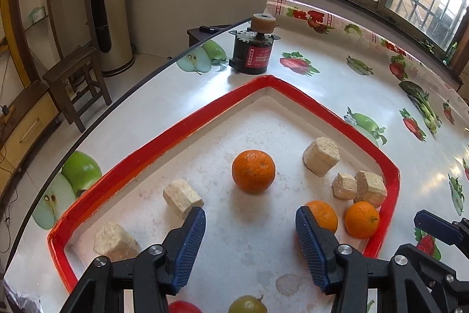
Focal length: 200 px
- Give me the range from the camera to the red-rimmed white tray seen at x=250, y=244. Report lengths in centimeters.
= 15.0
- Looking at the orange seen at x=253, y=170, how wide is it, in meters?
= 0.036
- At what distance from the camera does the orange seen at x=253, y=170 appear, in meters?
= 0.155
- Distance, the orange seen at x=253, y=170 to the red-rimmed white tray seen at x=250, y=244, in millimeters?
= 59
